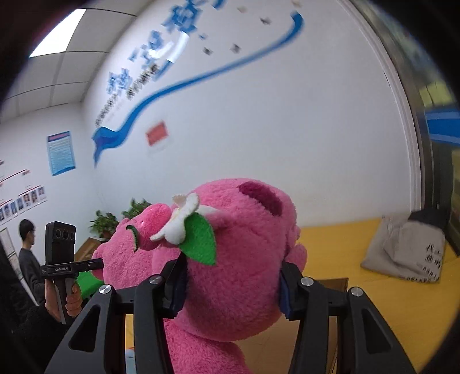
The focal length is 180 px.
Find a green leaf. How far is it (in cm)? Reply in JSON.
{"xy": [198, 246], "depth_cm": 7.3}
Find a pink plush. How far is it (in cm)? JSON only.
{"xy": [232, 296], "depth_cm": 8.1}
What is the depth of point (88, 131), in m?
1.690
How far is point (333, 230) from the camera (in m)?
0.689
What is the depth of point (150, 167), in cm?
122.4
